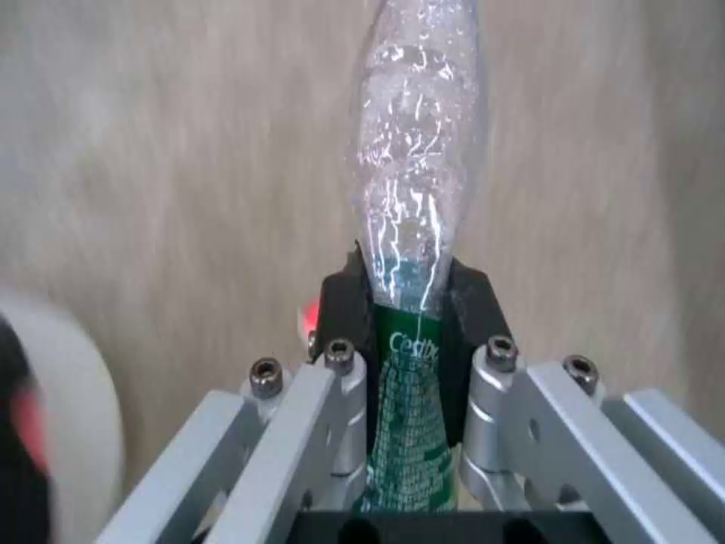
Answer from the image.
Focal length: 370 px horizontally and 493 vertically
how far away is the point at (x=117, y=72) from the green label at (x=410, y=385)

Approx. 638 mm.

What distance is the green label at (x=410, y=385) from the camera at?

Approx. 113 mm.

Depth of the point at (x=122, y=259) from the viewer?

Approx. 463 mm.

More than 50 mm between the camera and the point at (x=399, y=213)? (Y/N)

Y.

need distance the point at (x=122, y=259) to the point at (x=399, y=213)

Approx. 470 mm.

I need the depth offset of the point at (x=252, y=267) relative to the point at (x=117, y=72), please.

Approx. -92 mm.

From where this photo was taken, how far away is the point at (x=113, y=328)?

Approx. 438 mm.

